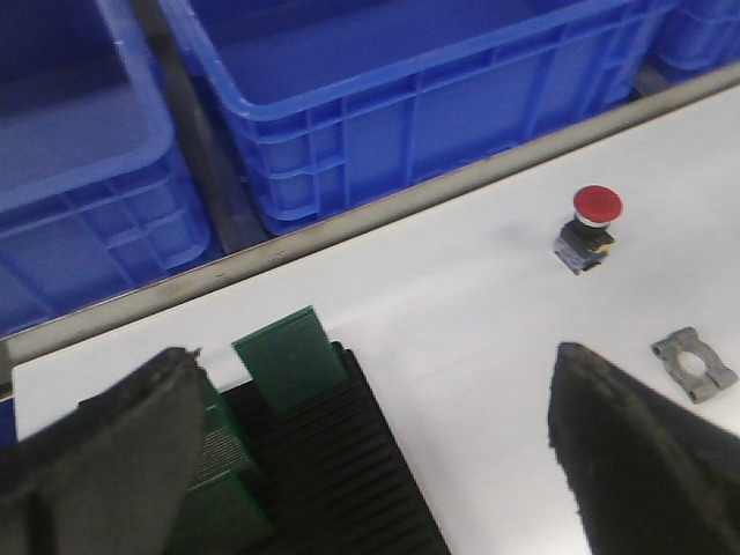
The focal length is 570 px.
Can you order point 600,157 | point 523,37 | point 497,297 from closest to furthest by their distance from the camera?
point 523,37 → point 497,297 → point 600,157

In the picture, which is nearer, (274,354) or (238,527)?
(238,527)

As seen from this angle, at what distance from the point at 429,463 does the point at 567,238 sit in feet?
0.744

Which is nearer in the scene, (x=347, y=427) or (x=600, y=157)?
(x=347, y=427)

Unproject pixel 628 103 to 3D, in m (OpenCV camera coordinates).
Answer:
(0.279, -0.161, 0.619)

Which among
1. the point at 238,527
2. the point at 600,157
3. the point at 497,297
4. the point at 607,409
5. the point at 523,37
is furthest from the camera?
the point at 600,157

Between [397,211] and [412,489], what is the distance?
0.265m

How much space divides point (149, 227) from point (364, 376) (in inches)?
8.05

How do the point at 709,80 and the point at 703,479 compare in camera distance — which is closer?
the point at 703,479

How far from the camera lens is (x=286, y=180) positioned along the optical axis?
0.470 meters

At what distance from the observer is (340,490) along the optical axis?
0.375 m

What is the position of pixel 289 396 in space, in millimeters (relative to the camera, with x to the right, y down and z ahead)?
(-58, 103, 407)

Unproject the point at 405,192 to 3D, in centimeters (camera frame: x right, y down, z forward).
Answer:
(3.3, -5.6, 53.8)

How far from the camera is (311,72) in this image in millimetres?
624

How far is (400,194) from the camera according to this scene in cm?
53.8

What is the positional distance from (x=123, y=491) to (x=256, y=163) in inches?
15.70

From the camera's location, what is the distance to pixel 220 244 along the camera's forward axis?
0.509 meters

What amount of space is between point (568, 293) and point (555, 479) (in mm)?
162

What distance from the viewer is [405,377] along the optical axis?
1.497ft

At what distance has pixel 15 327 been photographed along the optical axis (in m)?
0.472

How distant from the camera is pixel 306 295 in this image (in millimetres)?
510

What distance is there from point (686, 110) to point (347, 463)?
53.9cm

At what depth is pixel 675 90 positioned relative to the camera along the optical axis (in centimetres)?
61.7
